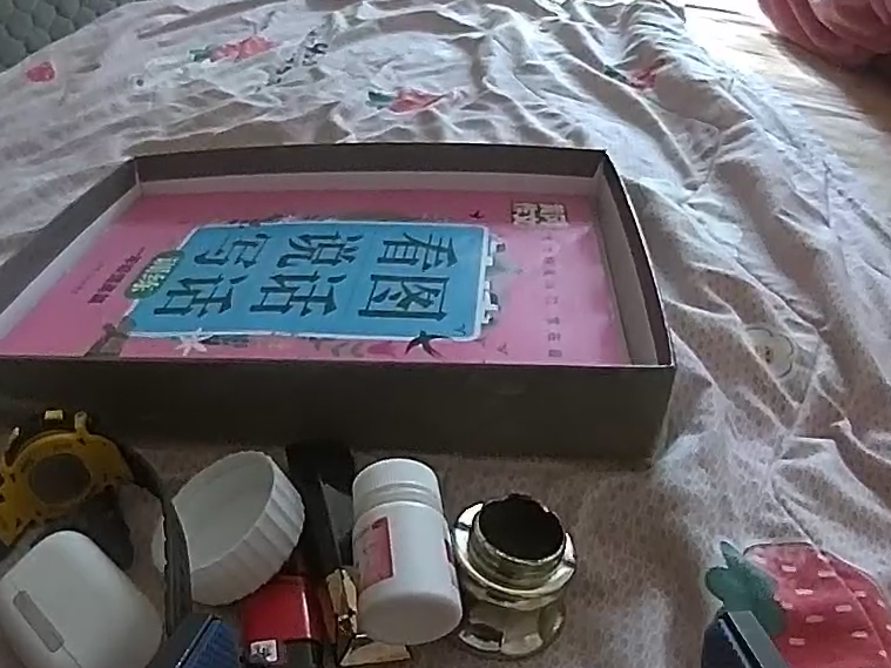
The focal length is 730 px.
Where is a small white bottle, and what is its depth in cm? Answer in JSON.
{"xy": [400, 528], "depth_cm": 18.8}
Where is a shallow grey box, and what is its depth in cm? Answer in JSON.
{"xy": [393, 406], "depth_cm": 24.5}
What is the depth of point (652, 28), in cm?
68.7
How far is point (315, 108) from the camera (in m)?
0.534
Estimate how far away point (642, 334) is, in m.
0.283
